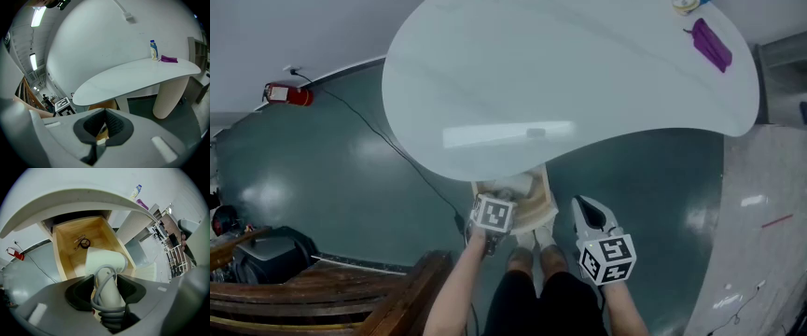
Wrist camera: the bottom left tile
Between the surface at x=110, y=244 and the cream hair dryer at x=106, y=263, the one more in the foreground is the cream hair dryer at x=106, y=263.
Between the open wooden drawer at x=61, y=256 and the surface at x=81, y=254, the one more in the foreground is the open wooden drawer at x=61, y=256.
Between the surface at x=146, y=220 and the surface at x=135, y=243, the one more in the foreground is the surface at x=146, y=220.
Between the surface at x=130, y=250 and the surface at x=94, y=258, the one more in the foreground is the surface at x=94, y=258.
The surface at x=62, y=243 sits 16.3 cm from the camera.
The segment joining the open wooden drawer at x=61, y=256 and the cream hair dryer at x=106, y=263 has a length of 13.3 cm.
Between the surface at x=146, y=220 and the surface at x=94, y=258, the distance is 66.6 cm.
